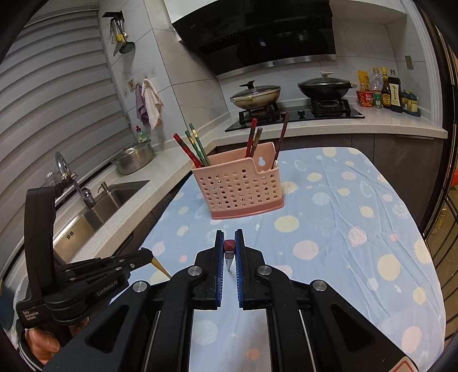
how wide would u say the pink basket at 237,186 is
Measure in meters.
0.180 meters
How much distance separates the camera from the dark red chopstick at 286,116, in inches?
13.9 inches
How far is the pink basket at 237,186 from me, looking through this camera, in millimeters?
388 millimeters
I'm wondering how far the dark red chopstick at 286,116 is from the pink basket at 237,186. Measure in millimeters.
192 millimeters
